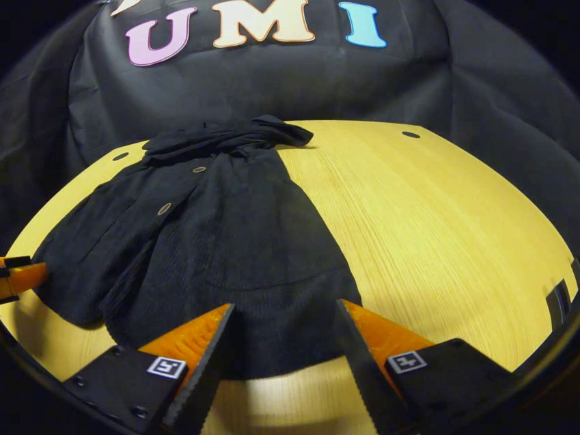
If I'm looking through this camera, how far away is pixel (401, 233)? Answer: 226 mm
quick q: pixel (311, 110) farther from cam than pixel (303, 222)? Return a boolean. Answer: true
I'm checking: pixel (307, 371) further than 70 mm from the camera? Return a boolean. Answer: true
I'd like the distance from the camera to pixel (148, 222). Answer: 231 mm
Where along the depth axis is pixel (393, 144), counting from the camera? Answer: 467 mm
